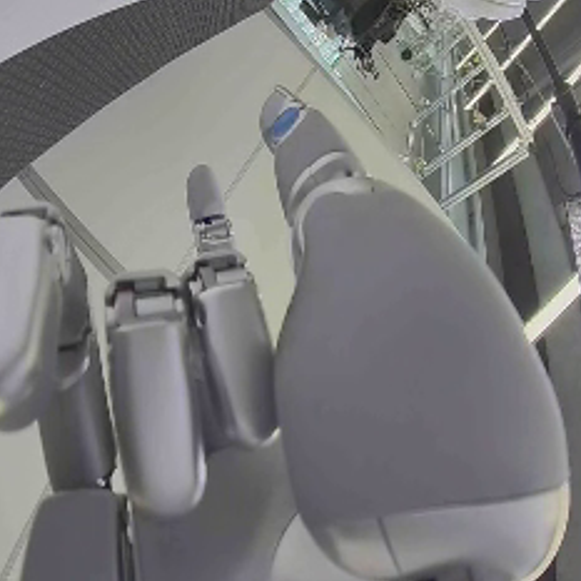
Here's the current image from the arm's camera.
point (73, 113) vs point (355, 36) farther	point (355, 36)
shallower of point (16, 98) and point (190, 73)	point (16, 98)
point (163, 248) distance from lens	1101mm
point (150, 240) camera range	1062mm
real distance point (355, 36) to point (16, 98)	2110mm
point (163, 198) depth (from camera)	1085mm
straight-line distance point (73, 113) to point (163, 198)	810mm
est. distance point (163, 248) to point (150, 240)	52mm
